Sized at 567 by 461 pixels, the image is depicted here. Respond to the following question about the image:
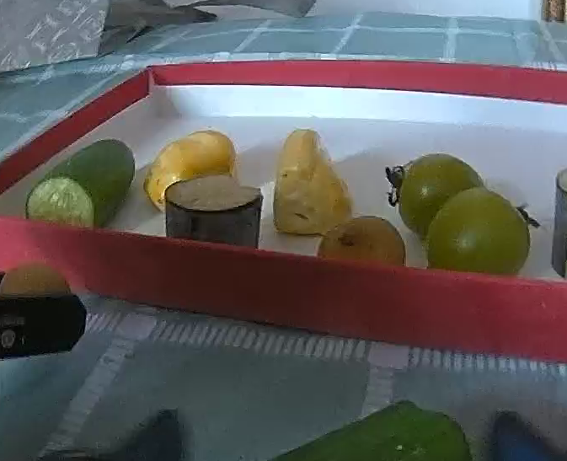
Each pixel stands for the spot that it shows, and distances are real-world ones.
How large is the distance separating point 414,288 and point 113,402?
10.1 cm

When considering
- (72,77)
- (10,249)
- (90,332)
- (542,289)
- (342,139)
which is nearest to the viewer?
(542,289)

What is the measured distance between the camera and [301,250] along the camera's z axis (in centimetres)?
25.1

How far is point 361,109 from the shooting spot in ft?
1.173

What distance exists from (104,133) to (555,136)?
0.835 ft

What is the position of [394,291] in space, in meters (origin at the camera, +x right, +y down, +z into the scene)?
(0.033, 0.018, 0.184)

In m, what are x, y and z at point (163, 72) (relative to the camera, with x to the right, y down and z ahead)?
(-0.078, -0.103, 0.397)

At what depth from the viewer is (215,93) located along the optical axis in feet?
1.275

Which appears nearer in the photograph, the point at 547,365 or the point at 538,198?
the point at 547,365

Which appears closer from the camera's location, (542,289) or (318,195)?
(542,289)

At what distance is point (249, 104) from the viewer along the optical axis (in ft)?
1.253

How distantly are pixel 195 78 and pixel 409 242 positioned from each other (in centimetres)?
20.6

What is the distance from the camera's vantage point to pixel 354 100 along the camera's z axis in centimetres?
35.8

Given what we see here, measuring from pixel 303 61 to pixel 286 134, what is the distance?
49 millimetres

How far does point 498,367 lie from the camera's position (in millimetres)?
184

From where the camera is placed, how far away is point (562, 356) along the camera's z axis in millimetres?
178

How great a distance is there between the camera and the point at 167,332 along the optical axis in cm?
21.7
